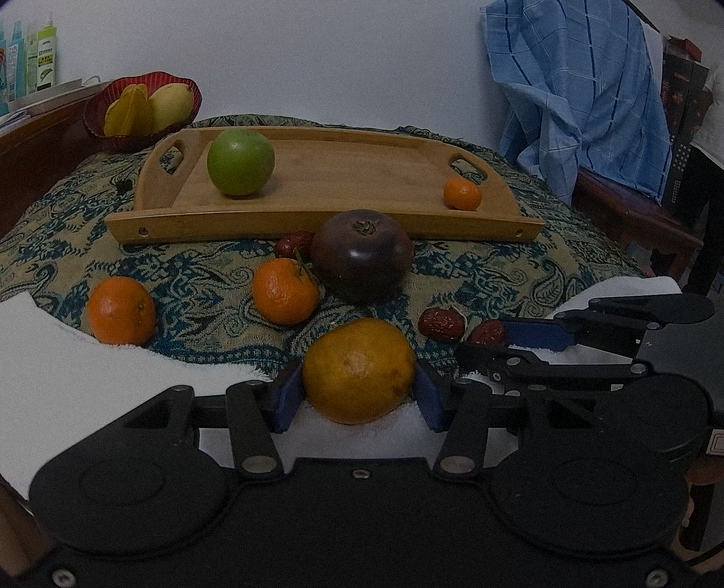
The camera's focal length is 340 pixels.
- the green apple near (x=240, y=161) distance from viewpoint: 249 millimeters
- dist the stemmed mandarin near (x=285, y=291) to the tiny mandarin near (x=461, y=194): 203 millimeters
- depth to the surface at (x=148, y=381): 137 millimeters
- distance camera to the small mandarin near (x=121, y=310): 142 millimeters
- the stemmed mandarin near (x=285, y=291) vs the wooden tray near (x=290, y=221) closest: the stemmed mandarin
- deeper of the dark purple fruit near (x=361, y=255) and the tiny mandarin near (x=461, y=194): the tiny mandarin
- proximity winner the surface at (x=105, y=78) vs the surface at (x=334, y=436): the surface at (x=334, y=436)
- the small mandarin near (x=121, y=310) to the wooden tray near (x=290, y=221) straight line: 136 millimeters
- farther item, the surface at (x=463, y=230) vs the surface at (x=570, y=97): the surface at (x=570, y=97)
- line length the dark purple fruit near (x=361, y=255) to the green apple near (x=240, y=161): 136 millimeters
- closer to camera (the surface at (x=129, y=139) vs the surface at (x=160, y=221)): the surface at (x=160, y=221)
